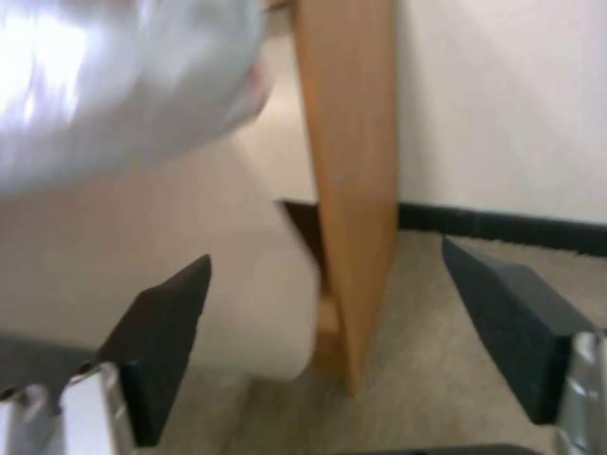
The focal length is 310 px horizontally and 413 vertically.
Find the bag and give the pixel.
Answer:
(114,81)

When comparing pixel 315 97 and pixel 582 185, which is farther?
pixel 582 185

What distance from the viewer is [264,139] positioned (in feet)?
1.04

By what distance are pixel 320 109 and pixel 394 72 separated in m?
0.30

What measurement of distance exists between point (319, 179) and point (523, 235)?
1.609 ft

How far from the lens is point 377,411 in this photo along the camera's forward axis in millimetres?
474

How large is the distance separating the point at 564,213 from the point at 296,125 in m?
0.54

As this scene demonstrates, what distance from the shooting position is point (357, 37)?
35.3cm

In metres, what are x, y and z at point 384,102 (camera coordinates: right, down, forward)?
(0.126, -0.148, 0.482)

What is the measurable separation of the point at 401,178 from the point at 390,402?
0.34 m

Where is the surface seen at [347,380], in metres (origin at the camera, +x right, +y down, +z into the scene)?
(0.069, 0.181, 0.487)

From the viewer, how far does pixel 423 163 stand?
0.61m

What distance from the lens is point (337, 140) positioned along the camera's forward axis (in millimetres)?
328

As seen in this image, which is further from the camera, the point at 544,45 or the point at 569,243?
the point at 569,243

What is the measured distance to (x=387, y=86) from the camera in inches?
19.62

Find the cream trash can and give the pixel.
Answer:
(239,304)

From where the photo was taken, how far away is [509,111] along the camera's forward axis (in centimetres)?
50.3

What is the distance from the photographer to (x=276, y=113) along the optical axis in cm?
29.6

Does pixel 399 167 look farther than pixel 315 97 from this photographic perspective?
Yes
